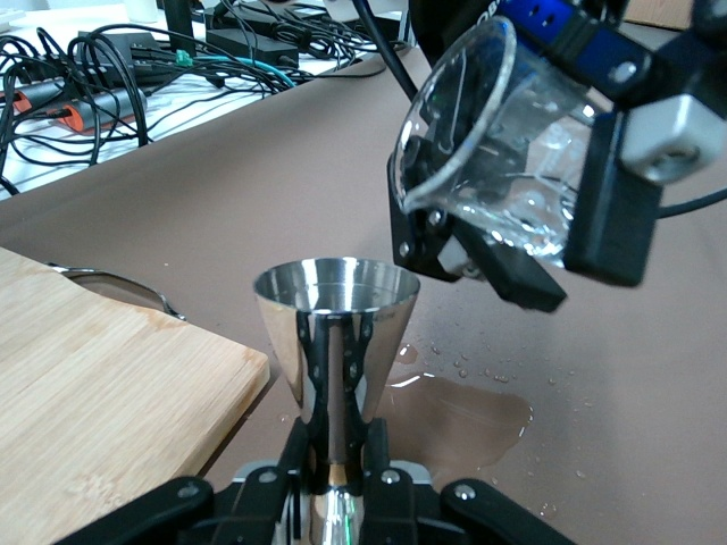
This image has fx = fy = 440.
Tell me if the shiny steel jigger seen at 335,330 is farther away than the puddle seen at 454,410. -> no
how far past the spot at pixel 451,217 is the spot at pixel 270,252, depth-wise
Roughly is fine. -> about 0.16 m
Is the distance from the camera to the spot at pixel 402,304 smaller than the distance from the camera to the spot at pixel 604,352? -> yes
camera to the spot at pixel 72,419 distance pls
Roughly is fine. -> about 0.20 m
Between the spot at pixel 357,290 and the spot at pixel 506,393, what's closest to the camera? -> the spot at pixel 357,290
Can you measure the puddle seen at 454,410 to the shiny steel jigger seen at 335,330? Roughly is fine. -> about 0.16 m
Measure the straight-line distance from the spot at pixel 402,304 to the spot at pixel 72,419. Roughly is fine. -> about 0.18 m
